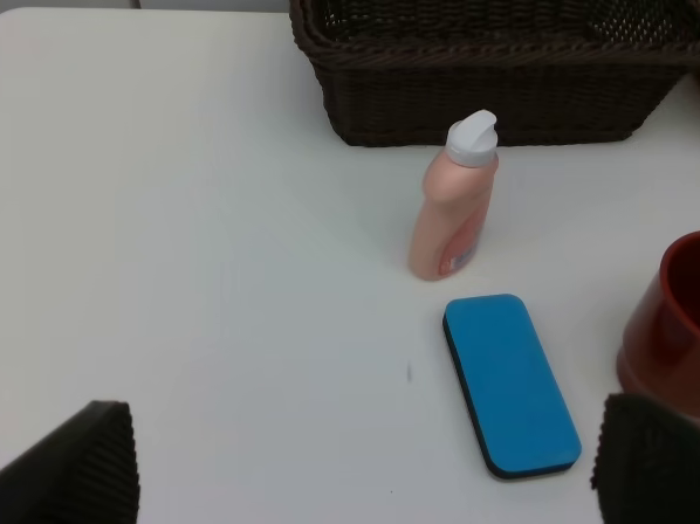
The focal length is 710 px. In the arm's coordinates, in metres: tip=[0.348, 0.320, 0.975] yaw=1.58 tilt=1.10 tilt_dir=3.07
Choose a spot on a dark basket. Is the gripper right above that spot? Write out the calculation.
Dark basket: pixel (492, 68)
Going straight down, the gripper lands: below the image
Offset right in the image ~ 0.125 m
Offset up in the image ~ 0.349 m
Image right, in the arm's axes = (cos(yaw), sin(yaw)) = (cos(1.58), sin(1.58)) = (-0.009, 1.000)
Image up, in the arm's axes = (-sin(yaw), cos(yaw)) = (-1.000, -0.009)
Move = offset right * image right + offset up * image up = 0.125 * (-0.009, 1.000) + 0.349 * (-1.000, -0.009) = (-0.350, 0.122) m
New position = tip + move = (0.348, 0.320) + (-0.350, 0.122) = (-0.002, 0.442) m
Length of the move = sqrt((-0.350)**2 + 0.122**2) = 0.371 m
Lined up (within 0.02 m)? 0.371 >= 0.02, so no
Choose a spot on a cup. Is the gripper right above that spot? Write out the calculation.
Cup: pixel (673, 326)
Going straight down, the gripper lands: below the image
Offset right in the image ~ 0.191 m
Offset up in the image ~ 0.144 m
Image right, in the arm's axes = (cos(yaw), sin(yaw)) = (cos(1.58), sin(1.58)) = (-0.009, 1.000)
Image up, in the arm's axes = (-sin(yaw), cos(yaw)) = (-1.000, -0.009)
Move = offset right * image right + offset up * image up = 0.191 * (-0.009, 1.000) + 0.144 * (-1.000, -0.009) = (-0.146, 0.190) m
New position = tip + move = (0.348, 0.320) + (-0.146, 0.190) = (0.202, 0.510) m
Length of the move = sqrt((-0.146)**2 + 0.190**2) = 0.240 m
Lined up (within 0.02 m)? 0.240 >= 0.02, so no
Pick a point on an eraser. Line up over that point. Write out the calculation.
Eraser: pixel (509, 385)
Going straight down, the gripper lands: below the image
Offset right in the image ~ 0.130 m
Offset up in the image ~ 0.146 m
Image right, in the arm's axes = (cos(yaw), sin(yaw)) = (cos(1.58), sin(1.58)) = (-0.009, 1.000)
Image up, in the arm's axes = (-sin(yaw), cos(yaw)) = (-1.000, -0.009)
Move = offset right * image right + offset up * image up = 0.130 * (-0.009, 1.000) + 0.146 * (-1.000, -0.009) = (-0.147, 0.129) m
New position = tip + move = (0.348, 0.320) + (-0.147, 0.129) = (0.201, 0.449) m
Length of the move = sqrt((-0.147)**2 + 0.129**2) = 0.196 m
Already lined up (within 0.02 m)? 0.196 >= 0.02, so no
